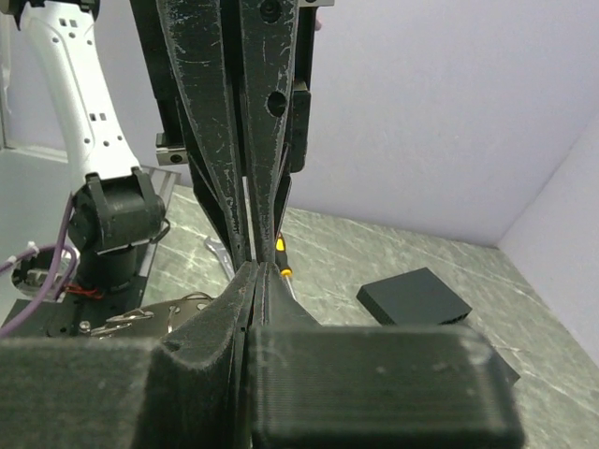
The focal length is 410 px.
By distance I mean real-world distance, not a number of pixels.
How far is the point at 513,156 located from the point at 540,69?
16.4cm

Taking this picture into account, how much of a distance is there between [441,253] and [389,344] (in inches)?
32.37

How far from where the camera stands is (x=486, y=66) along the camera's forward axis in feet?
2.265

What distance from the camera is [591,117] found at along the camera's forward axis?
773mm

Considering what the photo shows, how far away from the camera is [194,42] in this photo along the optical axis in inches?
5.65

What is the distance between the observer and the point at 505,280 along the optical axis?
0.805 meters

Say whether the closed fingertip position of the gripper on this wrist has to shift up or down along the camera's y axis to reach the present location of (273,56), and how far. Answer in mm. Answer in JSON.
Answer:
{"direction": "up", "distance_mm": 81}

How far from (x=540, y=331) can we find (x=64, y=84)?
776mm

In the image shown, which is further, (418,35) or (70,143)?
(418,35)

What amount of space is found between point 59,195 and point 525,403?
0.715 metres

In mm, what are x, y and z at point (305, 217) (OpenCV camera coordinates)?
(10, -13, 762)

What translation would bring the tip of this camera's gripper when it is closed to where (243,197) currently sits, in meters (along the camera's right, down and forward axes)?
(-0.009, -0.029, 0.015)

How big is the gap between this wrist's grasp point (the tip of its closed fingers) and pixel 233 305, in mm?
49

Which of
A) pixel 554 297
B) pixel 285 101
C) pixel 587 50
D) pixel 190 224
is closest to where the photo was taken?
pixel 285 101

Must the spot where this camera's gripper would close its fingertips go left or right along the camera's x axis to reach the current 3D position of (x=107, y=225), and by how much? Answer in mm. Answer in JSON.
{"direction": "left", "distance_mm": 173}

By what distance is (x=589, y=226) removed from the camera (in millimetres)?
735

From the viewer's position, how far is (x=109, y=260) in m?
0.435

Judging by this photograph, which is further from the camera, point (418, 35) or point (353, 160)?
point (353, 160)

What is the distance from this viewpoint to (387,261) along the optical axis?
72.8 centimetres

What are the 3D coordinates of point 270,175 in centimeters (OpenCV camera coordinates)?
(-1.2, -1.9, 15.9)

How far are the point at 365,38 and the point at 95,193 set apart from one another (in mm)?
471

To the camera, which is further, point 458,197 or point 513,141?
point 458,197

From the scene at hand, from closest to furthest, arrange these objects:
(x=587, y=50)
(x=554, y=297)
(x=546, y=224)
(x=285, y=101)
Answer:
(x=285, y=101)
(x=587, y=50)
(x=554, y=297)
(x=546, y=224)

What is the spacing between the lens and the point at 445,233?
897mm

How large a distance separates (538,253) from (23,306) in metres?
0.868

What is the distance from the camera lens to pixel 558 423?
1.770 feet

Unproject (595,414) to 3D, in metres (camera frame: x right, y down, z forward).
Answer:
(0.404, 0.261, 0.575)
